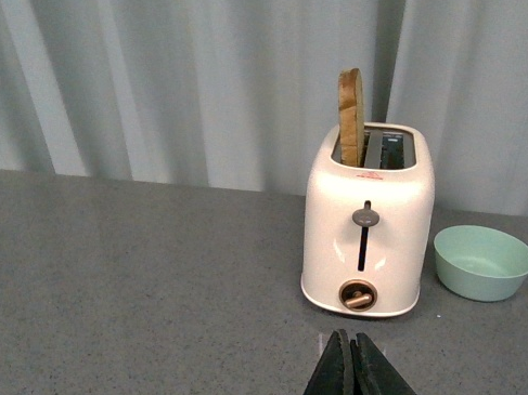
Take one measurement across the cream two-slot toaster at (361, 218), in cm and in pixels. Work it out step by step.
Actual size ≈ 12.0 cm
Opposite edges: (305, 212), (428, 226)
Apparent size = √((428 − 305)² + (226 − 212)²) = 124 px
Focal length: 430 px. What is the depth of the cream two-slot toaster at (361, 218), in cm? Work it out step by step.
Depth = focal length × actual size ÷ apparent size = 430 × 12.0 ÷ 124 = 41.6 cm
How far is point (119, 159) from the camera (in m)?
0.80
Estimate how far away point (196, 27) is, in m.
0.63
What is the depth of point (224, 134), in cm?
72.1
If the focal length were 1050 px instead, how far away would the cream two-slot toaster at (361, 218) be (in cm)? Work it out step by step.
Depth = focal length × actual size ÷ apparent size = 1050 × 12.0 ÷ 124 = 101.6 cm
